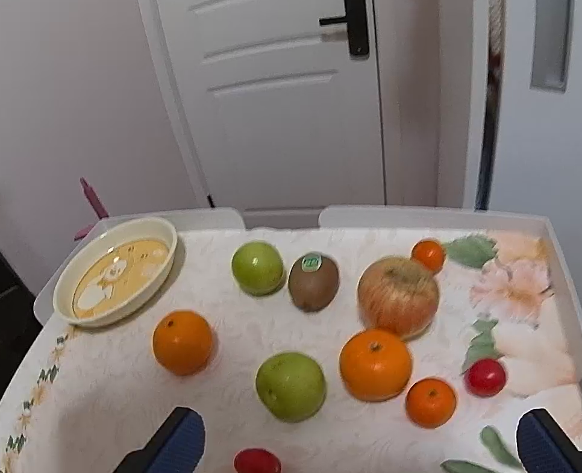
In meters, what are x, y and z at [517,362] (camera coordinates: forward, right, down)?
(0.256, 0.191, 0.102)

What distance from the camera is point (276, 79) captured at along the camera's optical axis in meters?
1.217

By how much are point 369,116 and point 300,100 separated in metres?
0.241

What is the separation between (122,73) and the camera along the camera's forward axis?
1110mm

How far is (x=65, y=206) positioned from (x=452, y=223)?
1023 millimetres

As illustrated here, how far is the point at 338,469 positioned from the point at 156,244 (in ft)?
1.300

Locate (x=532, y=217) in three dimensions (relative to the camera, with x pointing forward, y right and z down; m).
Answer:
(0.352, 0.267, -0.033)

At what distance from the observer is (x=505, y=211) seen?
1.444ft

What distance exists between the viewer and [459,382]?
25.8cm

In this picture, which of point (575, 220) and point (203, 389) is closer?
point (203, 389)

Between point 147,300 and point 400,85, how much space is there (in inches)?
40.23

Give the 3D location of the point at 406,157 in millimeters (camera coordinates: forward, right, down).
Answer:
(1253, 399, -291)

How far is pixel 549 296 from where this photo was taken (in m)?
0.301

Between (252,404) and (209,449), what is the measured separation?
0.177ft

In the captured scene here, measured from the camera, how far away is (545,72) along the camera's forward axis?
0.318 m

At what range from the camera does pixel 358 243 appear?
0.427 metres

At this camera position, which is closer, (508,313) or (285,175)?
(508,313)

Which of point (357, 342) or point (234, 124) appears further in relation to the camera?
point (234, 124)

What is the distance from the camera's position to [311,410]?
0.252 metres

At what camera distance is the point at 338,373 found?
0.962 ft

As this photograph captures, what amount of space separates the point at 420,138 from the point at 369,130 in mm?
180

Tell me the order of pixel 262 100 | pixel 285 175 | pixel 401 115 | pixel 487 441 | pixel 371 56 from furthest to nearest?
1. pixel 285 175
2. pixel 262 100
3. pixel 401 115
4. pixel 371 56
5. pixel 487 441

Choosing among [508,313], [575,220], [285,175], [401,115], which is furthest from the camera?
[285,175]
